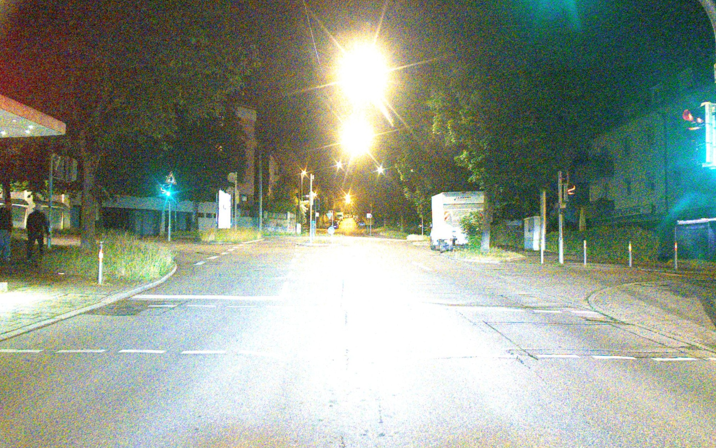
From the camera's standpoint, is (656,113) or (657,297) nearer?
(657,297)

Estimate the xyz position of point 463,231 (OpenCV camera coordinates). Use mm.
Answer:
(5336, 383, 31558)

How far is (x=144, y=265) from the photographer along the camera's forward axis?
1523cm

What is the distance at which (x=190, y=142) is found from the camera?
52564 millimetres

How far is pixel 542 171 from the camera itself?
2563 cm

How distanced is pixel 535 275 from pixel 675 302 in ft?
22.5

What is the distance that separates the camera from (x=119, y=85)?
57.9ft

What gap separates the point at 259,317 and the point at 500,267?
1411 centimetres

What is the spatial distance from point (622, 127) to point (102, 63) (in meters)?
37.1

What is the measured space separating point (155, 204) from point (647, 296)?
171 feet

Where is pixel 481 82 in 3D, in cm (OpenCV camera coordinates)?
(529, -577, 2658)

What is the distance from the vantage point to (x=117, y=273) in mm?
14999

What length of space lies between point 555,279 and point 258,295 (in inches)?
337

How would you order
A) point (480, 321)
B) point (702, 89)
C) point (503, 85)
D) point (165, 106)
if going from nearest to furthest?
point (480, 321) < point (165, 106) < point (503, 85) < point (702, 89)

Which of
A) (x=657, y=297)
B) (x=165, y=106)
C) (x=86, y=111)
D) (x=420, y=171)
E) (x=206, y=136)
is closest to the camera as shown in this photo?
(x=657, y=297)

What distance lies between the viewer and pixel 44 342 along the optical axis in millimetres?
8044

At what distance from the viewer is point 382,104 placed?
45.4 metres

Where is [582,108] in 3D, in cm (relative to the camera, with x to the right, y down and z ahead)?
(960, -471, 2649)

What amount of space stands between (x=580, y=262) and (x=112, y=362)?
20.3 m

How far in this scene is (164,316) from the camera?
1017 centimetres

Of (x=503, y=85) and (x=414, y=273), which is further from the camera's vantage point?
(x=503, y=85)

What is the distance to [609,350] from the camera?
304 inches

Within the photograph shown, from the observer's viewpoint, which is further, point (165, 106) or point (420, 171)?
point (420, 171)
